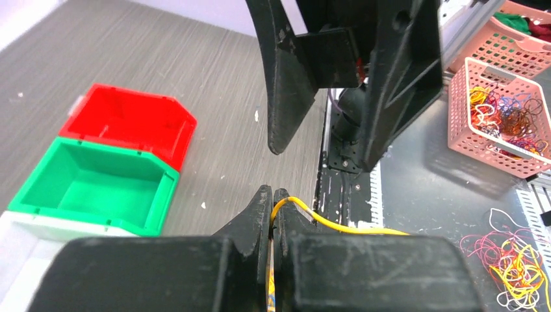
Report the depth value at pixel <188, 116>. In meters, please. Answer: 0.522 meters
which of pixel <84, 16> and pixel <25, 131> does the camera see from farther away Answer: pixel <84, 16>
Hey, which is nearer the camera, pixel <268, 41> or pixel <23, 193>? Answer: pixel <268, 41>
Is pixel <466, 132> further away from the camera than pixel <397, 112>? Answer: yes
